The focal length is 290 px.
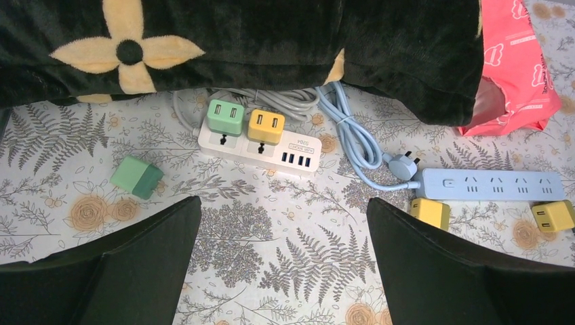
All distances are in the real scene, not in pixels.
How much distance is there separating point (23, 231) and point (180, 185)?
18.2cm

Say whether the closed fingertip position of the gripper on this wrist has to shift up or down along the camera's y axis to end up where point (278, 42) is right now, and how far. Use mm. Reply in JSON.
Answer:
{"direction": "up", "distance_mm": 149}

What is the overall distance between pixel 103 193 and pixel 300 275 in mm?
268

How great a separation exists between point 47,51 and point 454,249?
0.375 meters

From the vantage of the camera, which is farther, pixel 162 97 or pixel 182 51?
pixel 162 97

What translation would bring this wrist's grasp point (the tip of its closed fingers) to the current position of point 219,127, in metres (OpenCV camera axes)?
(-0.081, -0.064, 0.201)

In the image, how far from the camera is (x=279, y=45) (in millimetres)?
312

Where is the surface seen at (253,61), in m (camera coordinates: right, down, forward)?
(-0.040, -0.117, 0.324)

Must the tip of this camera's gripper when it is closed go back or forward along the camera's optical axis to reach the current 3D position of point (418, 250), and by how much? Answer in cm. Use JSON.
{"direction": "back", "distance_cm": 5.8}

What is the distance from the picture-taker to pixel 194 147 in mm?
394

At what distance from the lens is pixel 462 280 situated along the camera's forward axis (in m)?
0.069

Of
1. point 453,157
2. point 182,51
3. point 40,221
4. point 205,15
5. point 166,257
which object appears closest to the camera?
point 166,257

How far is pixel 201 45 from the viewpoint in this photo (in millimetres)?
301

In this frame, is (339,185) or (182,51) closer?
(182,51)

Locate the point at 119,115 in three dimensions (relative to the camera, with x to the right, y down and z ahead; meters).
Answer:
(-0.228, -0.068, 0.390)

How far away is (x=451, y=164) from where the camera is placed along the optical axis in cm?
44.8

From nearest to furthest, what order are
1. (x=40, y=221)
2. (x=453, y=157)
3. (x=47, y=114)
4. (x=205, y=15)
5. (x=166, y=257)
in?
(x=166, y=257), (x=205, y=15), (x=40, y=221), (x=47, y=114), (x=453, y=157)

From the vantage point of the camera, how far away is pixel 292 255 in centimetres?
37.7

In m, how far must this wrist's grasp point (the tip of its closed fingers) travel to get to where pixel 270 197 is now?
0.245

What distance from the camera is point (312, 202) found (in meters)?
0.399

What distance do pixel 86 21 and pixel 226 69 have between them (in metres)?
0.134

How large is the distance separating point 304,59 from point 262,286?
27.9 centimetres

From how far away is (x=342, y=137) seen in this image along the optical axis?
1.378ft

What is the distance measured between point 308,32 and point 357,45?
0.199 ft

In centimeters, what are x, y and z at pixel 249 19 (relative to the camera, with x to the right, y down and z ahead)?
(-3.9, -14.6, 28.9)

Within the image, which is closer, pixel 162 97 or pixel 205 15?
pixel 205 15

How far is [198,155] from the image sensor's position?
0.392 meters
